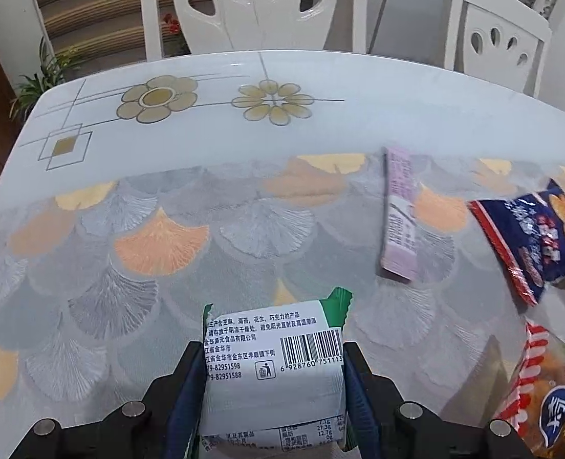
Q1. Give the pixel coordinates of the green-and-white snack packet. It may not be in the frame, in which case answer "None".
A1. [274, 376]

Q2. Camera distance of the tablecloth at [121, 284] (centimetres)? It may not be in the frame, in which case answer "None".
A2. Close to 15.9 centimeters.

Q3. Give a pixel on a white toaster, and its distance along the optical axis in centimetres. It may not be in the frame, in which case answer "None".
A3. None

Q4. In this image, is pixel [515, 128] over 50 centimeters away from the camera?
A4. Nope.

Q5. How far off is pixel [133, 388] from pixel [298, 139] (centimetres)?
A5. Straight line: 21.4 centimeters.

